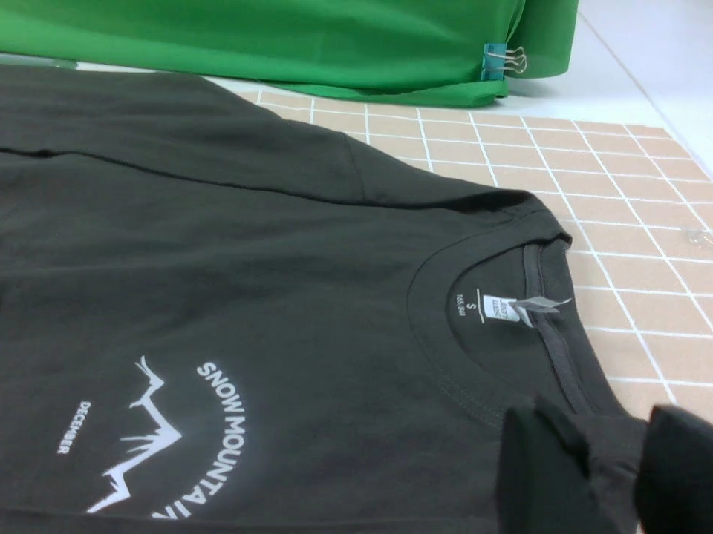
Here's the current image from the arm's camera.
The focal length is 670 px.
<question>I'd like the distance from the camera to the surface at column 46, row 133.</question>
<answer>Somewhere near 498 millimeters.</answer>
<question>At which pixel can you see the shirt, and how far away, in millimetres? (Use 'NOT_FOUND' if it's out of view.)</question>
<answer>column 157, row 245, 404 millimeters</answer>
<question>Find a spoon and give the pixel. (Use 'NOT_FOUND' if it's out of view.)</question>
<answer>NOT_FOUND</answer>
